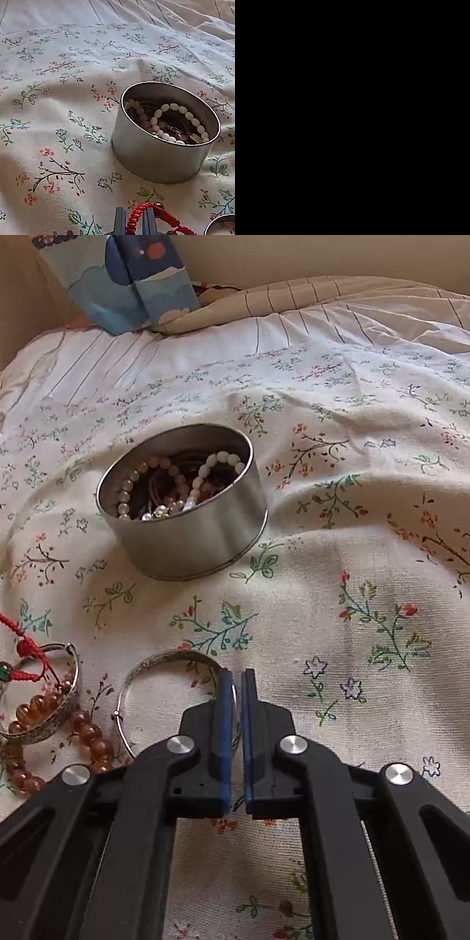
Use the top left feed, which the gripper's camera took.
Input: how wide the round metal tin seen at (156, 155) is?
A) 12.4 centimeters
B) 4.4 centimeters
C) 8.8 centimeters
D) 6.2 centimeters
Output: C
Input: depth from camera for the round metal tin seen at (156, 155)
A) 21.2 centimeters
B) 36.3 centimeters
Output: A
